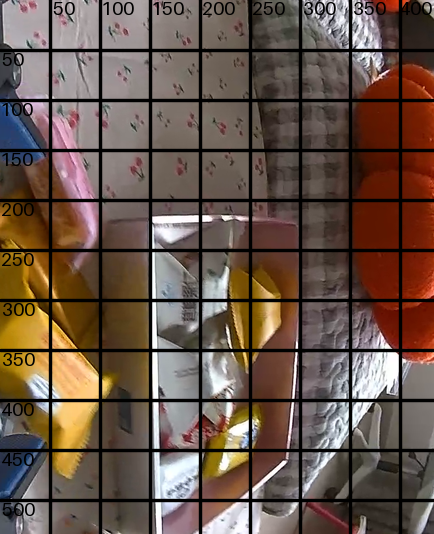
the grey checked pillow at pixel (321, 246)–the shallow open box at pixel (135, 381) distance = 0.259 m
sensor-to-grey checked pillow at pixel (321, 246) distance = 0.433 m
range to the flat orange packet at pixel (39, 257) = 0.216 m
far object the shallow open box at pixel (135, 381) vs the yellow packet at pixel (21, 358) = the shallow open box
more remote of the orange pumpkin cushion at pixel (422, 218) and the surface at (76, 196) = the orange pumpkin cushion at pixel (422, 218)
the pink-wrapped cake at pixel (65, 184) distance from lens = 0.206 m
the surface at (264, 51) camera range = 0.399 m
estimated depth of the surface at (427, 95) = 0.393 m
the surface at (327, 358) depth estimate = 0.450 m
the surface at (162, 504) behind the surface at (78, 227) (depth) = 0.081 m
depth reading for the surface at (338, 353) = 0.456 m
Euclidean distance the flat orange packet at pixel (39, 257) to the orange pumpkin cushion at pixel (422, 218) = 0.337 m
